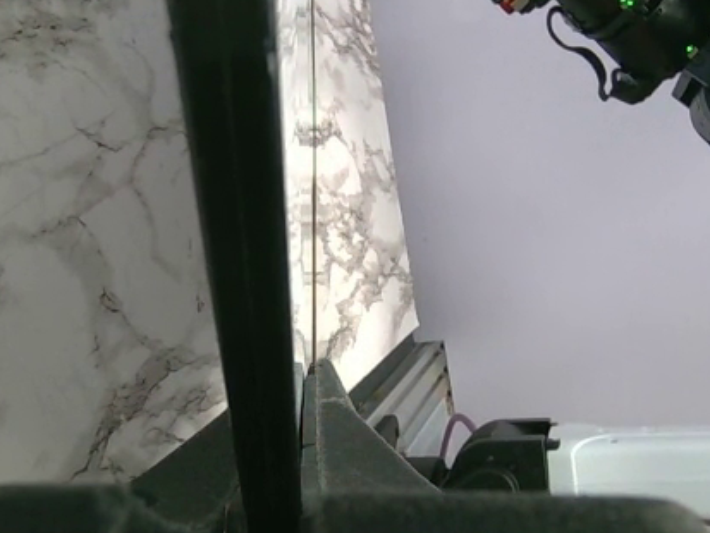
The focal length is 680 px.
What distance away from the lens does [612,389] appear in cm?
74.8

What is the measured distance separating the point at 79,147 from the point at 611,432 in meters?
0.370

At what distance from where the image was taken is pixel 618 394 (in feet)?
2.451

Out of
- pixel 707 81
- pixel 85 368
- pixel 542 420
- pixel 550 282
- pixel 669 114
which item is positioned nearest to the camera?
pixel 85 368

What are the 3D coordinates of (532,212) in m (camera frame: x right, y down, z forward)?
(0.191, -0.058, 0.741)

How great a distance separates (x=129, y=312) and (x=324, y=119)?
0.297 m

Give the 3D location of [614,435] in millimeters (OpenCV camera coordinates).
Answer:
(171, 112, 447)

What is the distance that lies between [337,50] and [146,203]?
0.335 metres

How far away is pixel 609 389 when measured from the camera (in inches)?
29.47

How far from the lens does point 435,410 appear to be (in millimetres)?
750

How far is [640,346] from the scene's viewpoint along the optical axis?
2.402ft

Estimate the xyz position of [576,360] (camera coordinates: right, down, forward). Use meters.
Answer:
(0.246, 0.104, 0.754)

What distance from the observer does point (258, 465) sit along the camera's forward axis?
0.069 metres

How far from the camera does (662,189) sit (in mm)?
700

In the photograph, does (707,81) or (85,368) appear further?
(707,81)

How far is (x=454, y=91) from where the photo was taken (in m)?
0.743

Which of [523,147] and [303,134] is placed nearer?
[303,134]

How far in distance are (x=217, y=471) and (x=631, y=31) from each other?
0.419 meters

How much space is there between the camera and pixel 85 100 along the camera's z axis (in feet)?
0.932

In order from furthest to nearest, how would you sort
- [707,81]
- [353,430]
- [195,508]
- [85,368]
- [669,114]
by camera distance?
[669,114], [707,81], [85,368], [353,430], [195,508]

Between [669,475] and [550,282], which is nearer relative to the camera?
[669,475]

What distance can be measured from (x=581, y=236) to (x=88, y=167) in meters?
0.573

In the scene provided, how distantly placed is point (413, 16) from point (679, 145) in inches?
12.09
